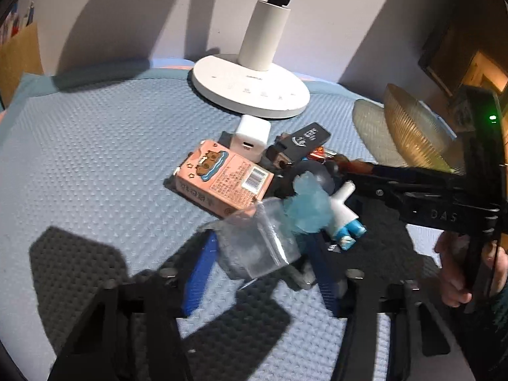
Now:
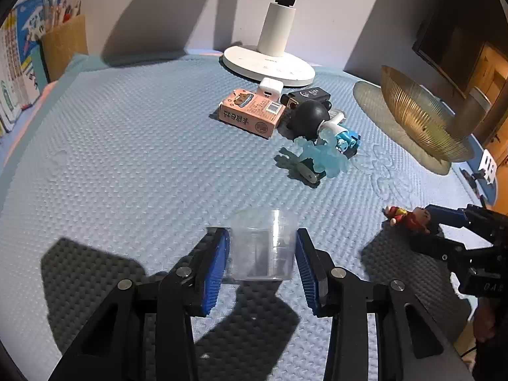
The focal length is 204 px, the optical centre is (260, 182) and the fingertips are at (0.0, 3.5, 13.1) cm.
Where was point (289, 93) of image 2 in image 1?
[277, 143]
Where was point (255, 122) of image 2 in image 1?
[224, 207]
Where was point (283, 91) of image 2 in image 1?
[269, 139]
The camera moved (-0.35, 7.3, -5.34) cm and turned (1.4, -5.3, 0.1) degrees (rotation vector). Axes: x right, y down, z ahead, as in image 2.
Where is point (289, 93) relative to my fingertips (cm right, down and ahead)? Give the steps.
In image 1: (277, 143)
Lens distortion: too large to triangulate
Depth by eye ≈ 21.6 cm
Right of the camera ≈ 3.3 cm
Down from the camera ≈ -10.1 cm
Offset = (right, down, depth) - fingertips = (3.3, -10.1, 21.6) - (0.0, 3.5, 13.1) = (3.3, -13.6, 8.5) cm
Would closing now pinch that exact spot? no
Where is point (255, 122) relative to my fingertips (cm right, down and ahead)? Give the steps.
In image 1: (224, 207)
Lens distortion: small
With the camera's turn undone = (224, 207) rotated by (-1.4, 5.3, -0.1) degrees = (243, 212)
Disparity in y = 212 - 122 = 90 px
Pixels from centre = 212 - 182 = 30 px
Depth = (focal length * move down - pixels from centre * move ahead) / disparity = (204 * 7.3 - 30 * (-5.34)) / 90 = (1489.2 - (-160.2)) / 90 = 1649.4 / 90 = 18.3 cm
Right of the camera = (x - centre x) * depth / focal length = (255 - 260) * 18.3 / 204 = -0.4 cm
Down from the camera = (y - centre y) * depth / focal length = (122 - 182) * 18.3 / 204 = -5.4 cm
Offset = (right, down, depth) - fingertips = (-0.4, -5.4, 18.3) - (0.0, 3.5, 13.1) = (-0.4, -8.9, 5.2) cm
Would closing now pinch that exact spot? no
